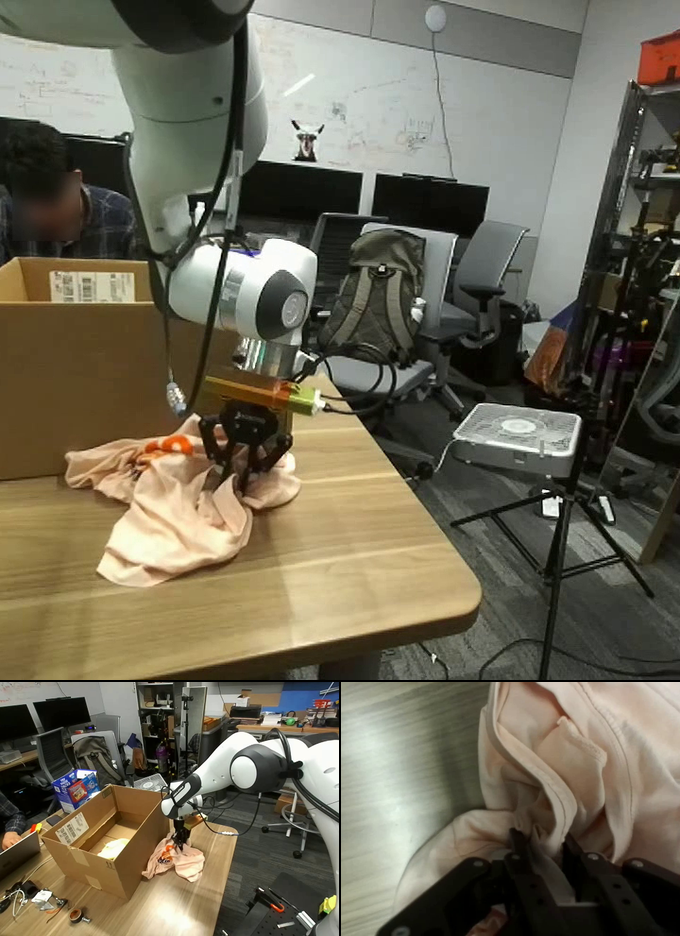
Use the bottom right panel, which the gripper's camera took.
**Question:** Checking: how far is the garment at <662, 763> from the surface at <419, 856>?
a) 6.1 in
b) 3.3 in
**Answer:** a) 6.1 in

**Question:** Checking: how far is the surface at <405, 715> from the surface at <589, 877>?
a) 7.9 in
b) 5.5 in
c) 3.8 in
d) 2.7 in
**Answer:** b) 5.5 in

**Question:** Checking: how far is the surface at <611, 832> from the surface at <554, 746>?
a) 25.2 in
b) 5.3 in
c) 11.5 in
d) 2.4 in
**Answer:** d) 2.4 in

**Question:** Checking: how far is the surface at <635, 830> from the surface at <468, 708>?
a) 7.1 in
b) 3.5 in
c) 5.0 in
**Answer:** c) 5.0 in

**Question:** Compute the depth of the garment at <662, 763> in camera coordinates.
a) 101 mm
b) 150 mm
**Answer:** b) 150 mm

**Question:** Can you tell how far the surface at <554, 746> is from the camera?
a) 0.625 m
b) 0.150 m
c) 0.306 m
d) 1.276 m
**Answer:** b) 0.150 m

